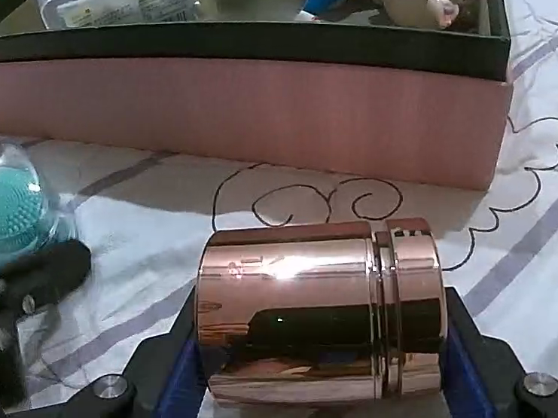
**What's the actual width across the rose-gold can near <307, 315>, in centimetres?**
Something like 5.2 centimetres.

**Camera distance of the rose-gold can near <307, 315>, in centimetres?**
Roughly 9.2 centimetres from the viewpoint.

